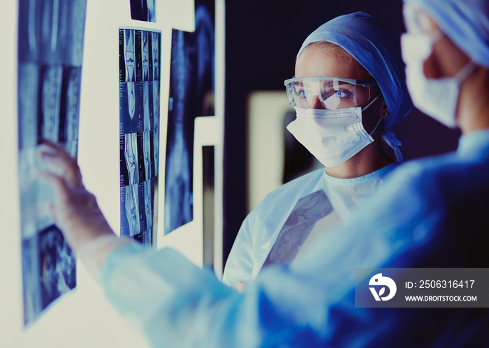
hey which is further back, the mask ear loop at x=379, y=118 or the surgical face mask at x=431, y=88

mask ear loop

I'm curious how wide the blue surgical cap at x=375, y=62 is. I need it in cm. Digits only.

19.5

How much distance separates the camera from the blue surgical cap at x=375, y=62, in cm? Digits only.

127.7

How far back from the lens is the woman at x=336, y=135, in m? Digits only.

1.297

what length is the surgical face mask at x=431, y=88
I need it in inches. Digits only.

5.3

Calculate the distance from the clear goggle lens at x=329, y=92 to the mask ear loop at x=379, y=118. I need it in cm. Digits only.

12.3

